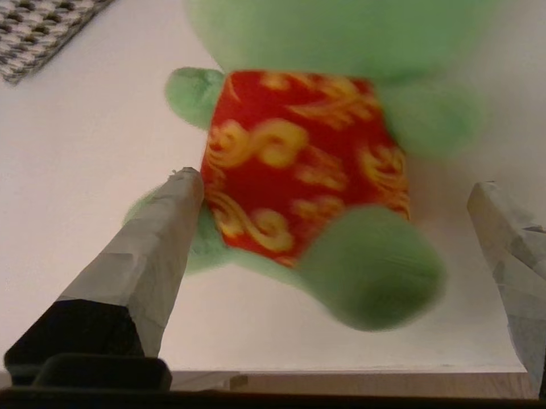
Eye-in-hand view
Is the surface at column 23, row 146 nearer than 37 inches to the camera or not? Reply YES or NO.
YES
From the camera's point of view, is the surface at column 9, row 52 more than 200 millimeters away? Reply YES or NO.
YES
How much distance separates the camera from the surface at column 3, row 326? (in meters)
That's 0.39 meters.
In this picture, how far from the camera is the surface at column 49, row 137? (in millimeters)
The camera is 387 millimeters from the surface at column 49, row 137.
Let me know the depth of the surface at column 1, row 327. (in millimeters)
Estimated at 393 millimeters.
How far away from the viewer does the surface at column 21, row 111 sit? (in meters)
I'd say 0.44 meters.
